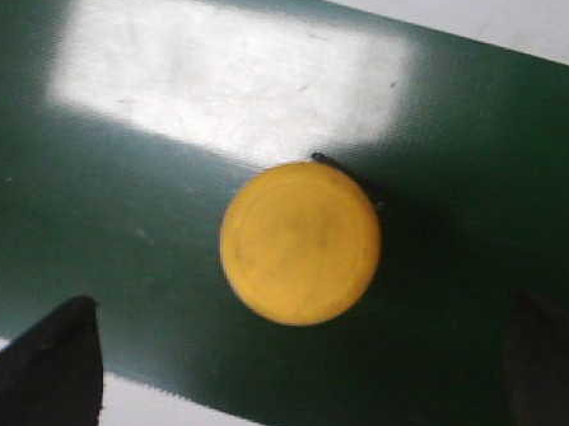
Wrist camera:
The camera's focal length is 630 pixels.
the surface at (308, 70) depth	0.218 meters
the surface at (138, 308) depth	0.231 meters
the surface at (209, 233) depth	0.226 meters
the surface at (514, 350) depth	0.114 meters
the surface at (564, 368) depth	0.095 meters
the surface at (451, 122) depth	0.213 meters
lens-to-surface at (107, 346) distance	0.233 meters
